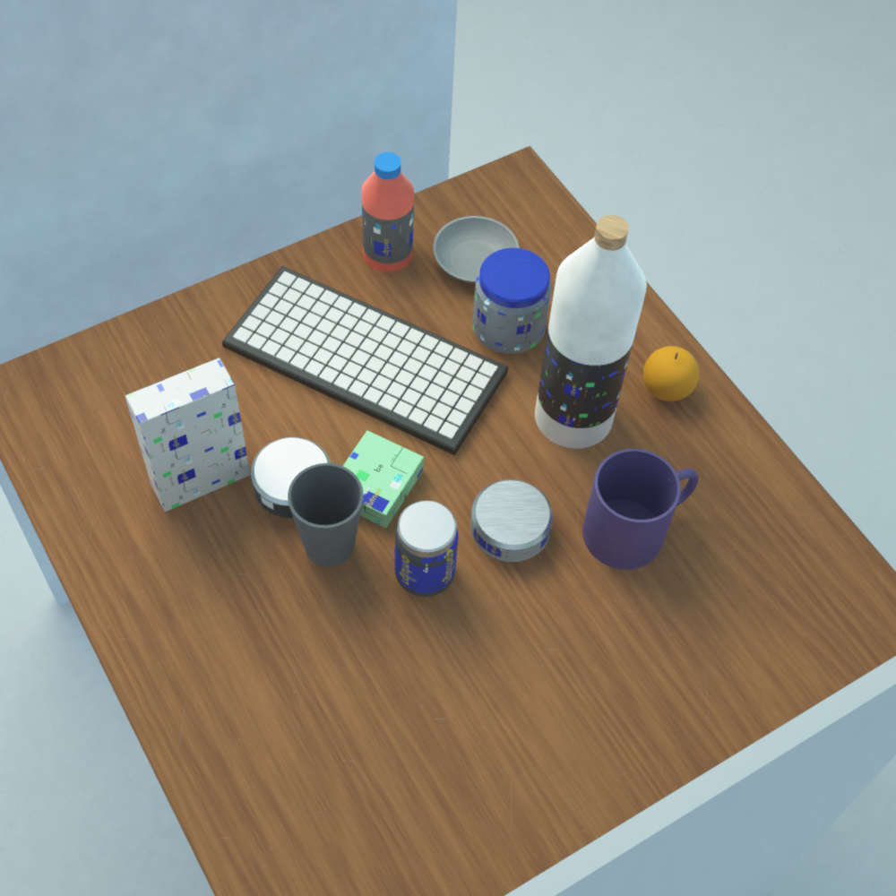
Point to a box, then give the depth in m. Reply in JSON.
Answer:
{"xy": [190, 434], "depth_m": 1.316}

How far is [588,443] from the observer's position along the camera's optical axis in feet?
4.79

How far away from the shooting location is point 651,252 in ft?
9.38

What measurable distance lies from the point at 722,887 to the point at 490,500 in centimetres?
65.5

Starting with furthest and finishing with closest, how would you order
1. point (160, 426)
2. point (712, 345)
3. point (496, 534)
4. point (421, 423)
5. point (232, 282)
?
point (712, 345), point (232, 282), point (421, 423), point (496, 534), point (160, 426)

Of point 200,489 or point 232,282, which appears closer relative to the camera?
point 200,489

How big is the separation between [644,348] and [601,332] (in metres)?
0.27

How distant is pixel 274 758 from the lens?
4.143 ft

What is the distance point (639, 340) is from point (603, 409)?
173 mm

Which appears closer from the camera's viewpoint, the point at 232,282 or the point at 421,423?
the point at 421,423

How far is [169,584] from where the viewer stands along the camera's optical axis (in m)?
1.36

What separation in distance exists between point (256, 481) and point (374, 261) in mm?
342

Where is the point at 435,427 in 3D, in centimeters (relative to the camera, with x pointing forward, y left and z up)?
(145.3, 1.4, 2.2)

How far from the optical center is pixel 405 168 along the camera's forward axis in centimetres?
195.2

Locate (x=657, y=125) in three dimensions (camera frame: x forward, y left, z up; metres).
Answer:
(3.069, -0.484, 0.745)

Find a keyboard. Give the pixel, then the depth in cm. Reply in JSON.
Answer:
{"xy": [367, 358], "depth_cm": 150.0}

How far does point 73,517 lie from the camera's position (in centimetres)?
139.6

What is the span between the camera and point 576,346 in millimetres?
1317

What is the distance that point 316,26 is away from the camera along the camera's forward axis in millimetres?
1651
